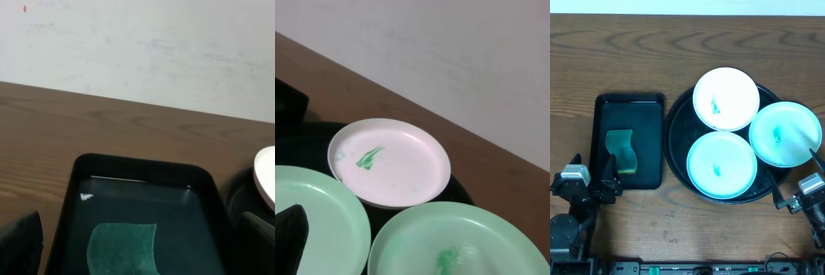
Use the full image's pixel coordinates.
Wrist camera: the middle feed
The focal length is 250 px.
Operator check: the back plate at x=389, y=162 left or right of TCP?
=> Left
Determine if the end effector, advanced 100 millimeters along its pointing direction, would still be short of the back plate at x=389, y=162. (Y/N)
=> Y
